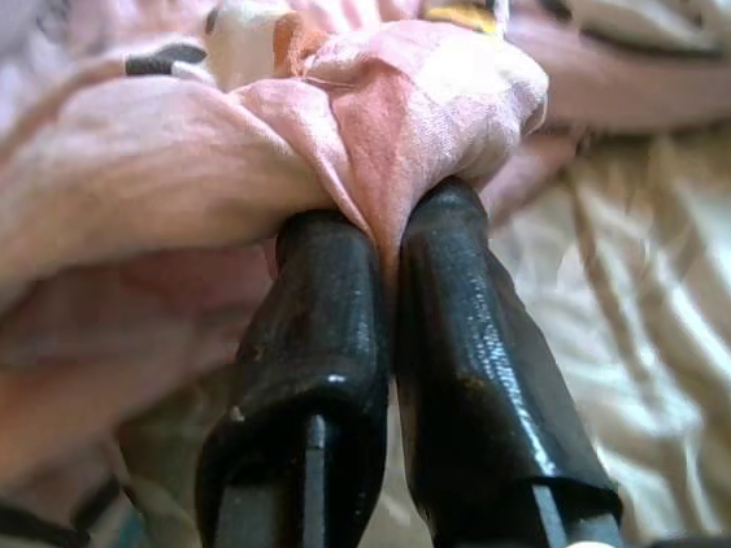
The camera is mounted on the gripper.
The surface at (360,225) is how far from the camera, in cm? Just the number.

6.9

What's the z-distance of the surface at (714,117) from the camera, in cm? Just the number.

29.4

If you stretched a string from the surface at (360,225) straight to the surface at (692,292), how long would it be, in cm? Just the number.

23.7

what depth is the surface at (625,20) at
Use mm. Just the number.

260

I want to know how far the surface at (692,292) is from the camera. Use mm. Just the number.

247

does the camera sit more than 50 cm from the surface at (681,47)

nope

